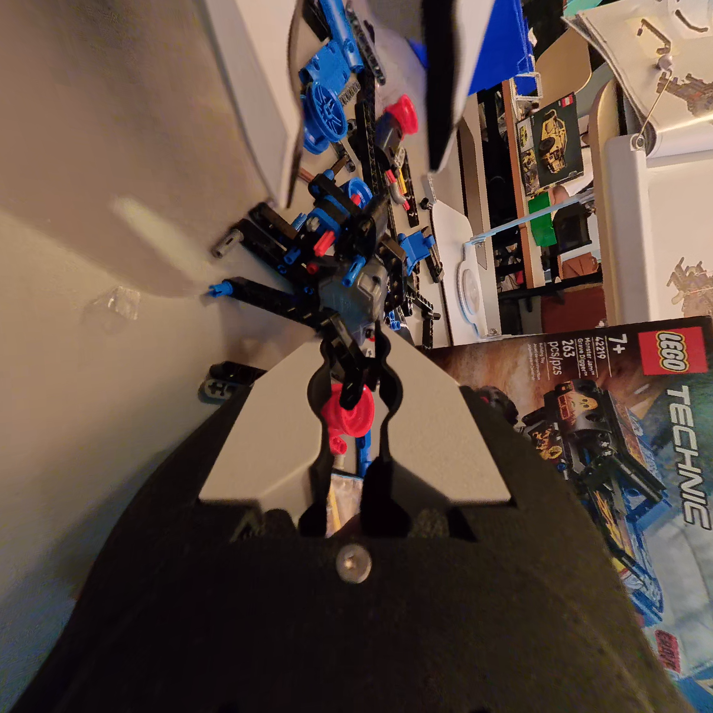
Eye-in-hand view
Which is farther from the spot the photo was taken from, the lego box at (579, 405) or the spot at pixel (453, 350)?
The spot at pixel (453, 350) is the farther one.
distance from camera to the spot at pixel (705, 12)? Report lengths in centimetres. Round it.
I'd say 29 centimetres.
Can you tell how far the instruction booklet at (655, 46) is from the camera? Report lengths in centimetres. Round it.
28 centimetres or so.
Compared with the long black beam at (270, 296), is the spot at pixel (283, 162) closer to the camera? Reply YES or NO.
YES.
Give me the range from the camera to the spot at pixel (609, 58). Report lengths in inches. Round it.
Roughly 11 inches from the viewpoint.
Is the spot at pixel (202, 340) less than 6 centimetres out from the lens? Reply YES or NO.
NO.
